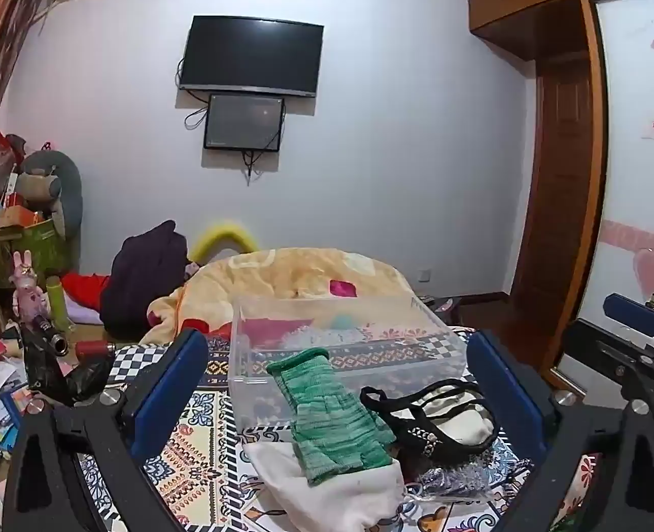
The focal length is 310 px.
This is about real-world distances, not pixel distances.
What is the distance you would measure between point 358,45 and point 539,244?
1889 millimetres

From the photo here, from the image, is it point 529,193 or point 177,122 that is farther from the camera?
point 529,193

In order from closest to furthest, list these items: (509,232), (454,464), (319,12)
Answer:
(454,464) → (319,12) → (509,232)

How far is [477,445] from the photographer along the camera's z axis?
226 millimetres

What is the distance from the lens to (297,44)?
1.34 m

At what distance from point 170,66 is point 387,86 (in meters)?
1.25

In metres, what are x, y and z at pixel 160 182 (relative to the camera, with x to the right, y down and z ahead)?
(-0.898, -0.428, 1.461)

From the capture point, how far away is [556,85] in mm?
1579

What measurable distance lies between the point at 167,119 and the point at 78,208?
0.69 meters

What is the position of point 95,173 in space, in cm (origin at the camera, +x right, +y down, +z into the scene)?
(-129.4, -47.9, 132.6)

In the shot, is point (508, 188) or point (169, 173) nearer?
point (169, 173)

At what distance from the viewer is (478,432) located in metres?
0.23

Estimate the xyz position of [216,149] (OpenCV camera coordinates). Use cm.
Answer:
(-56.8, -58.3, 143.7)

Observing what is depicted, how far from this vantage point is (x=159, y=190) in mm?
1472

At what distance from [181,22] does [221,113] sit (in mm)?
647

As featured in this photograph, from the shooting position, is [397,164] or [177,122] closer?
[177,122]

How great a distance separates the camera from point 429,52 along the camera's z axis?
1.58 metres

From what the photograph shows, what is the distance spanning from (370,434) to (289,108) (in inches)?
64.53

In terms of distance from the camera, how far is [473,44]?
1624mm

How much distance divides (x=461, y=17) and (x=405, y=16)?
1.650ft

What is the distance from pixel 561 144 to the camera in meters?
1.66

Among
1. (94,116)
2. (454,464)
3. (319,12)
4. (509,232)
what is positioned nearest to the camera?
(454,464)

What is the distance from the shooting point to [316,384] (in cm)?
23.3
